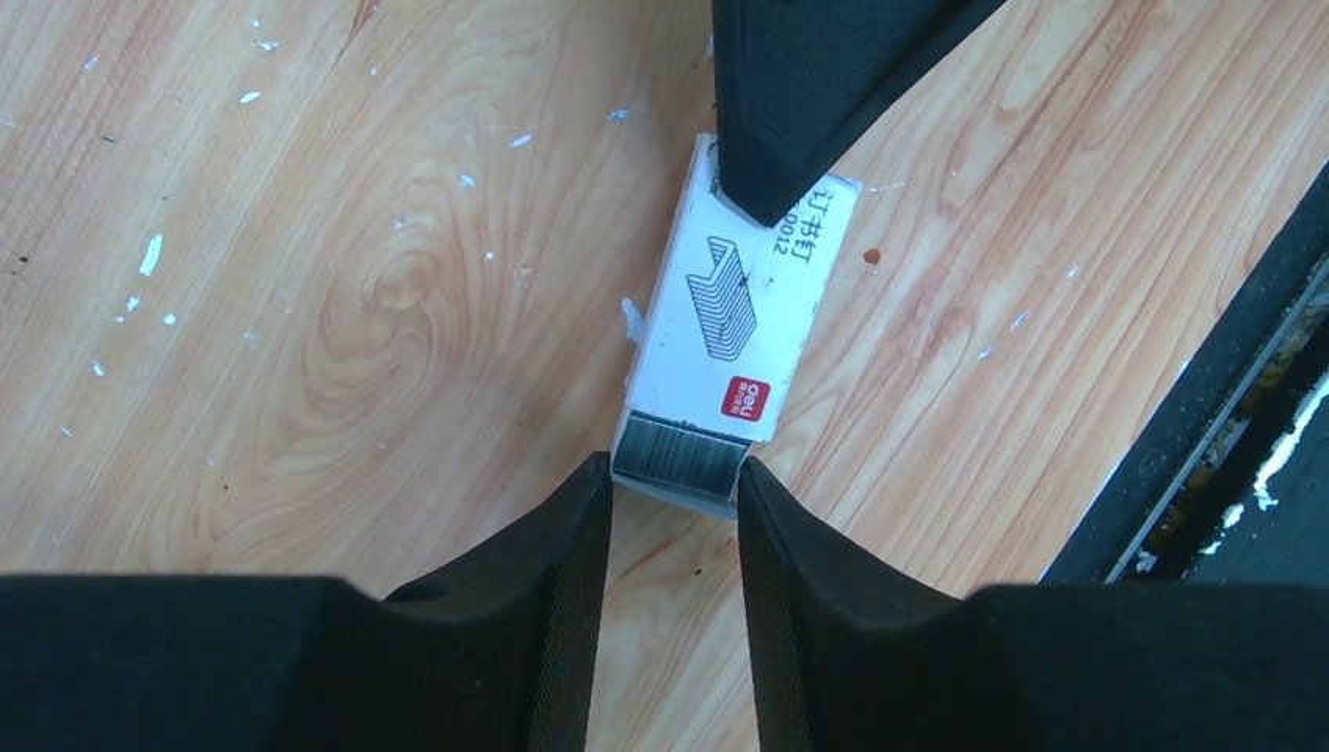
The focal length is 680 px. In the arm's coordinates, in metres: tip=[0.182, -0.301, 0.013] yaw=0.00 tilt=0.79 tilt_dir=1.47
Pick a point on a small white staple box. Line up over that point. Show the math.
Small white staple box: at (745, 273)
Spot straight below the gripper: (673, 466)
Error right in the picture ≈ 0.011 m
Error up in the picture ≈ 0.042 m
Picture right, in the arm's axes = (cos(yaw), sin(yaw)) = (cos(0.00), sin(0.00)) = (1.000, 0.000)
Picture up, in the arm's axes = (-sin(yaw), cos(yaw)) = (0.000, 1.000)
Move = error right × picture right + error up × picture up = 0.011 × (1.000, 0.000) + 0.042 × (0.000, 1.000) = (0.011, 0.042) m
Target = tip + move = (0.182, -0.301) + (0.011, 0.042) = (0.193, -0.259) m
Distance to move = √(0.011² + 0.042²) = 0.043 m
Lined up already (within 0.02 m)? 0.043 ≥ 0.02, so no
